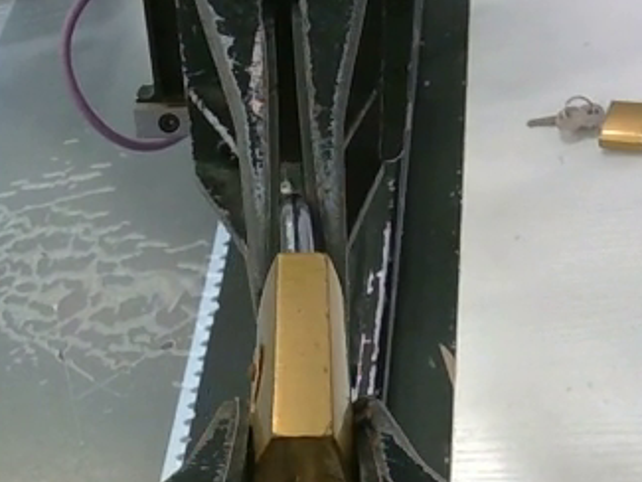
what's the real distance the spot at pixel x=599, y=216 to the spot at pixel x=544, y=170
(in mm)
Just about 48 mm.

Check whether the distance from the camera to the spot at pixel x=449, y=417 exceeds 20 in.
No.

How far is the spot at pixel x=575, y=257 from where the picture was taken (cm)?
It's about 42.3 cm away.

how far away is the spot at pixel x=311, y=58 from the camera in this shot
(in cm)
Approximately 16.7 cm.

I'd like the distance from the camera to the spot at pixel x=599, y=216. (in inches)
The spot at pixel x=599, y=216 sits about 17.0 in away.

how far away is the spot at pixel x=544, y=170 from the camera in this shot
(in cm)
46.5 cm.

